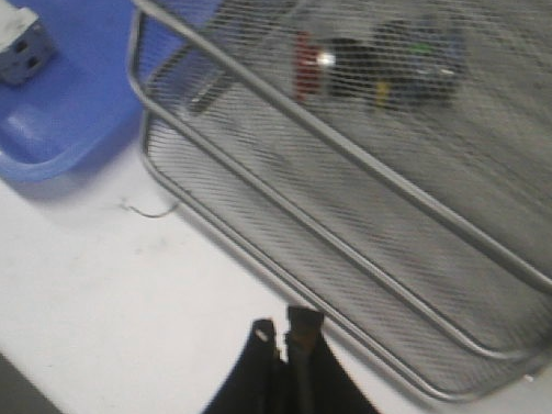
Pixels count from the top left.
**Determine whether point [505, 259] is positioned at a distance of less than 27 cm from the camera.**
Yes.

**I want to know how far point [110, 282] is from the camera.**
33.7 cm or so.

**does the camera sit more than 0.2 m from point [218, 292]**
Yes.

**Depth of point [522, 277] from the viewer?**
Depth: 17.4 cm.

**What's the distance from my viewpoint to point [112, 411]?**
Around 30.7 cm.

